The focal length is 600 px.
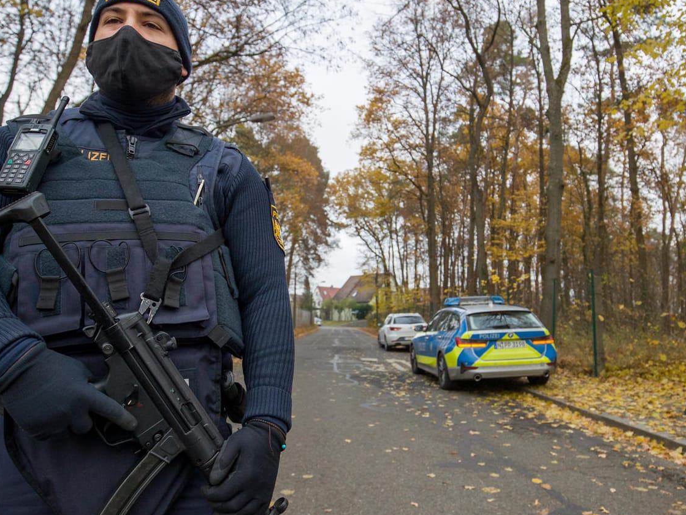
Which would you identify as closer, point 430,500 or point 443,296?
point 430,500

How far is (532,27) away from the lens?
19.4 m

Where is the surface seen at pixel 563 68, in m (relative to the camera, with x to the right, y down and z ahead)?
(4.72, -4.05, 12.69)

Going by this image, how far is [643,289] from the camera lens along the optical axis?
17601 mm

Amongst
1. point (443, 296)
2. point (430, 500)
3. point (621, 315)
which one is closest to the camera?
point (430, 500)

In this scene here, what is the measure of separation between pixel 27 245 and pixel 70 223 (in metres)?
0.10

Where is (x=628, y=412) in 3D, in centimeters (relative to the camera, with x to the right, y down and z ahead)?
(380, 206, 786)

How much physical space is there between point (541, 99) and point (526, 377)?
15.7 meters

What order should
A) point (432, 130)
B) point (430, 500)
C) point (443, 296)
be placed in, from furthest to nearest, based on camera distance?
point (443, 296), point (432, 130), point (430, 500)

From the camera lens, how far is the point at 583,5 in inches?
605

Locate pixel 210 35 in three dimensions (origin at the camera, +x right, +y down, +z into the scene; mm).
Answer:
(-3214, -5401, 14861)

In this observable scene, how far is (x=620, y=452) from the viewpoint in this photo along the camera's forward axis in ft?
20.2

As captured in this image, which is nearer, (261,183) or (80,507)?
(80,507)

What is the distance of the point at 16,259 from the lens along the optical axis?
1.40 metres

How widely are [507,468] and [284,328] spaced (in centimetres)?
459

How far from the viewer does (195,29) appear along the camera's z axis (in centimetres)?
1433

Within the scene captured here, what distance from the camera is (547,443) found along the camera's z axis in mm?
6575

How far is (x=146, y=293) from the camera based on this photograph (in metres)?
1.42

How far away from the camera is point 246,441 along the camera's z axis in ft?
4.52

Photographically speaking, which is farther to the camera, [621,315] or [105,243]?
[621,315]

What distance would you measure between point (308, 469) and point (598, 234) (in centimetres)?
1505

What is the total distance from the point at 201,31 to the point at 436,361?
9.45 meters

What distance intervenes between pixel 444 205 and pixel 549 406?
2301 cm
